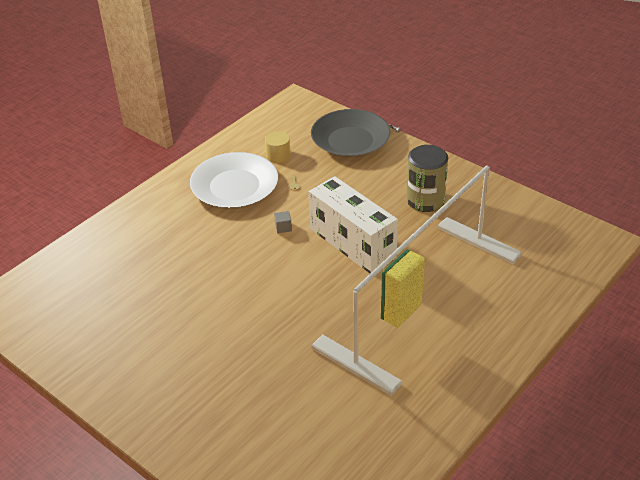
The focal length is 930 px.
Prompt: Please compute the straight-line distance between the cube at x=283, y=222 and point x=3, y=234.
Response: Straight line: 1.52 m.

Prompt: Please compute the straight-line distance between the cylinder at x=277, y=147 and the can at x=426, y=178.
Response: Straight line: 0.33 m.

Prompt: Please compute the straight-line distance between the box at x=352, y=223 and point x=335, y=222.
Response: Straight line: 0.05 m.

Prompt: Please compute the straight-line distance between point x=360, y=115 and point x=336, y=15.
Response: Straight line: 2.03 m.

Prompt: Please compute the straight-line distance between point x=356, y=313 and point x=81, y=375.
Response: Straight line: 0.46 m.

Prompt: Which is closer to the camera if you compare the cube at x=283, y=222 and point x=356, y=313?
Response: Point x=356, y=313.

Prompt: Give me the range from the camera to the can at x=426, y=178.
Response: Approximately 1.71 m.

